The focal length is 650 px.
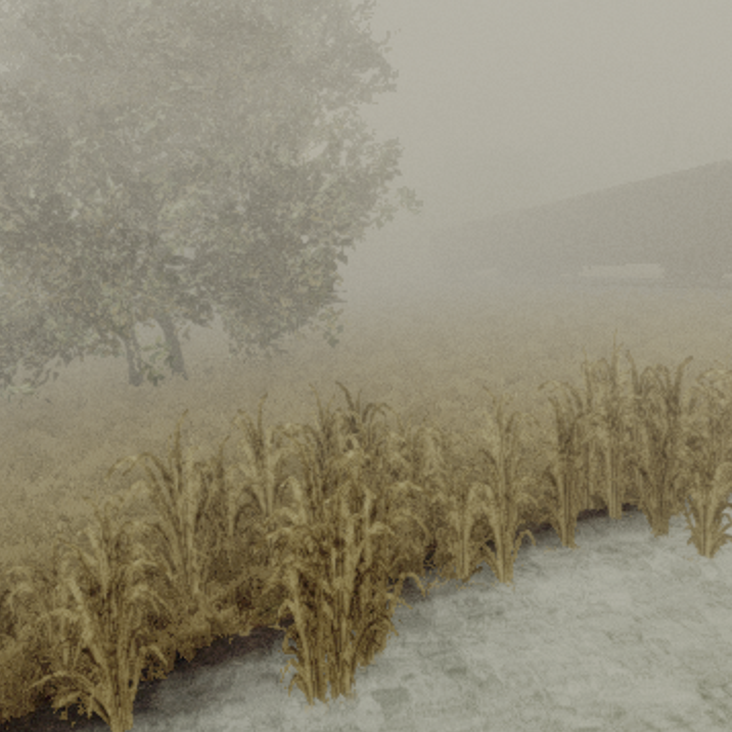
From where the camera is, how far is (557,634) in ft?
20.5

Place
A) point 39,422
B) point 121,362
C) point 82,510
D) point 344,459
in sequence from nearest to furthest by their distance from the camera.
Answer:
point 344,459 → point 82,510 → point 39,422 → point 121,362

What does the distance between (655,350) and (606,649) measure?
10910 mm

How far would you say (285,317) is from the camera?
19.4 m

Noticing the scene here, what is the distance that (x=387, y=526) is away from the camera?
17.4 feet

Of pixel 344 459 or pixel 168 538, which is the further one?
pixel 168 538

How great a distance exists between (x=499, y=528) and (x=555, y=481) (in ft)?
3.16

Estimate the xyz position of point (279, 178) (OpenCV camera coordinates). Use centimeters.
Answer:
(-210, -453, 1546)

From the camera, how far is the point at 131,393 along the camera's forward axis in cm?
1888

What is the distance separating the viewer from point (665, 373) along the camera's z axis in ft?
25.4

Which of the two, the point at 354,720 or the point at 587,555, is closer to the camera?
the point at 354,720

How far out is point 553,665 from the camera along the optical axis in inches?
231

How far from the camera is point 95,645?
16.9ft

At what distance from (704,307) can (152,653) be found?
73.3 ft

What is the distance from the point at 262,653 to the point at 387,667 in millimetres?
1187

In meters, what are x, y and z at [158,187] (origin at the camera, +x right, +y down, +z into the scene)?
(-5.28, -4.57, 16.29)

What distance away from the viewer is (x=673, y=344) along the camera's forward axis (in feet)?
55.8

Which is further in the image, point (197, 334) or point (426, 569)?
point (197, 334)

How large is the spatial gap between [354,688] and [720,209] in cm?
2593

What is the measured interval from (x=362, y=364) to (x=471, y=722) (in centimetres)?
1359

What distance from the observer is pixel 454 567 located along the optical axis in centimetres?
748

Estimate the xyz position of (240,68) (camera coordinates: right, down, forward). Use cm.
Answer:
(-299, -707, 1505)

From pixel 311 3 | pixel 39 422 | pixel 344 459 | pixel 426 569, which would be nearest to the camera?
pixel 344 459
